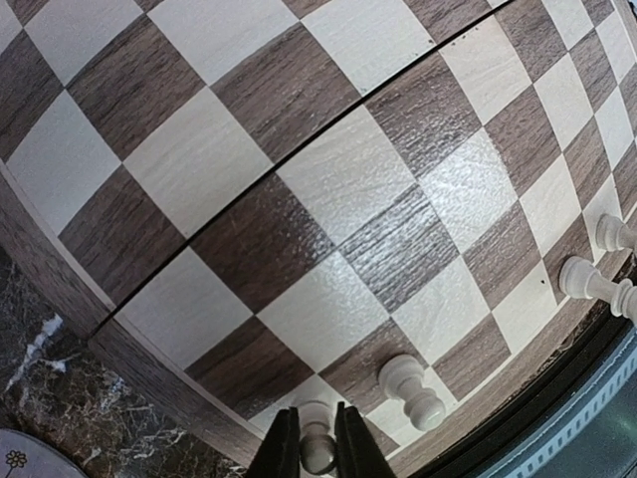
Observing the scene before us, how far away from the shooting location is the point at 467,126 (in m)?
0.094

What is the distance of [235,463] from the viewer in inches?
5.56

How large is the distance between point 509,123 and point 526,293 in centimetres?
6.5

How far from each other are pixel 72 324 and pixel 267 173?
0.253 feet

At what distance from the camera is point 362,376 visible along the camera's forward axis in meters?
0.109

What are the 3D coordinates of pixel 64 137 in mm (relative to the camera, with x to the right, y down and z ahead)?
(-68, -29, 75)

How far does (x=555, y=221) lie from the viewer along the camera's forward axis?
4.34 inches

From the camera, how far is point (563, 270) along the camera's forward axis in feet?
0.379

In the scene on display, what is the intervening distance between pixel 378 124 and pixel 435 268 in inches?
1.89

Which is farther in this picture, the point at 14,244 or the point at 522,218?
the point at 522,218

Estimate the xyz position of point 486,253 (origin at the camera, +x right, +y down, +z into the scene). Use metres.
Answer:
(0.060, 0.004, 0.106)

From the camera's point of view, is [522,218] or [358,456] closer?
[358,456]

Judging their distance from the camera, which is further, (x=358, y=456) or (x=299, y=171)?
(x=299, y=171)

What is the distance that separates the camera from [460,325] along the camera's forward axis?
0.112 meters

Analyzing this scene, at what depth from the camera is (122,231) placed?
84mm

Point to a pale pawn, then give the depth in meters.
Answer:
[315,416], 0.084 meters

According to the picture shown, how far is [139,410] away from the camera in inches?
4.97

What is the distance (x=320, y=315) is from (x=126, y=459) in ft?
0.444
